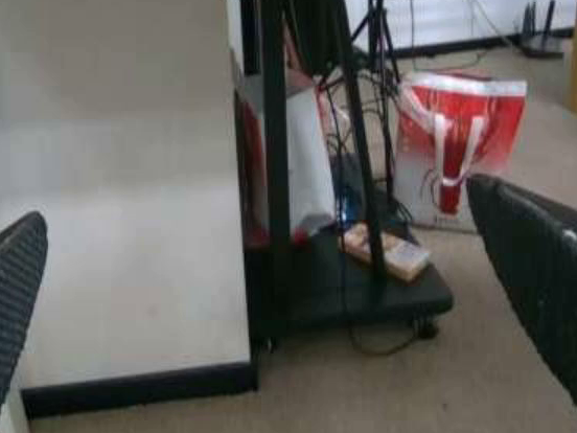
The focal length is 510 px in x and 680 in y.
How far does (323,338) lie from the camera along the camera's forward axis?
1127 millimetres

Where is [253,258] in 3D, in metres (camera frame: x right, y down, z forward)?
(-0.083, 0.075, 1.201)

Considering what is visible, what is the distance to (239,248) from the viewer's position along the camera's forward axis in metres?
0.915

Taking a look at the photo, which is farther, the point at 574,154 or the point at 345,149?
the point at 574,154

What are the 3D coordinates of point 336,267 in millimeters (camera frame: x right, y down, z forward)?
(104, 86, 1186)

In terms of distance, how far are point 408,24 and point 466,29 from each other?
1.123ft

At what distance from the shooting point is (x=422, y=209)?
57.60 inches

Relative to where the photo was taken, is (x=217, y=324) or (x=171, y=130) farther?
(x=217, y=324)

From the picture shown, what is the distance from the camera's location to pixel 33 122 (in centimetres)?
77.1

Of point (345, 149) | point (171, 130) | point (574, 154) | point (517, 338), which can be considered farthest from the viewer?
point (574, 154)

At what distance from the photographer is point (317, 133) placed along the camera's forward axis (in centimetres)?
114.2

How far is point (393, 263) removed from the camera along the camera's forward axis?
1154mm

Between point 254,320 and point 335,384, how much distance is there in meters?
0.179

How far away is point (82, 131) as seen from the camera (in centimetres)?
79.0

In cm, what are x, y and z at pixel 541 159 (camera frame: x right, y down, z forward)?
(83.8, -14.6, 183.1)

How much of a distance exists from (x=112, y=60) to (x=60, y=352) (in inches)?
17.02

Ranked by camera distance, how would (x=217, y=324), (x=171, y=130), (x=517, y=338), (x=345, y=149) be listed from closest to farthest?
1. (x=171, y=130)
2. (x=217, y=324)
3. (x=517, y=338)
4. (x=345, y=149)

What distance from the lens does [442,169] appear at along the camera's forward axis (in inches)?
55.08

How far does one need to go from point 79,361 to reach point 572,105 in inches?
80.27

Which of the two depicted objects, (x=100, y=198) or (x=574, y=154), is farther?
(x=574, y=154)

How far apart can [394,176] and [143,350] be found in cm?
83.2

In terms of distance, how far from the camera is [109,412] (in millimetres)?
965

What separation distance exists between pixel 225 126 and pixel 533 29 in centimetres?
274.7
